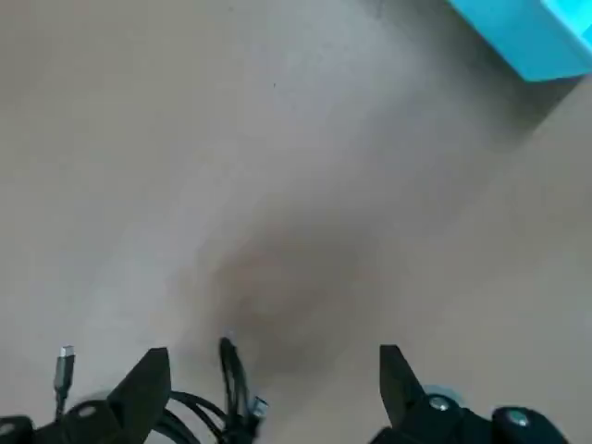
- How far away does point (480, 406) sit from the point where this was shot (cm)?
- 41.4 cm.
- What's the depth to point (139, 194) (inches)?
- 15.2 in.
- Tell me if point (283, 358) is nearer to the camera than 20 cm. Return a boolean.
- False
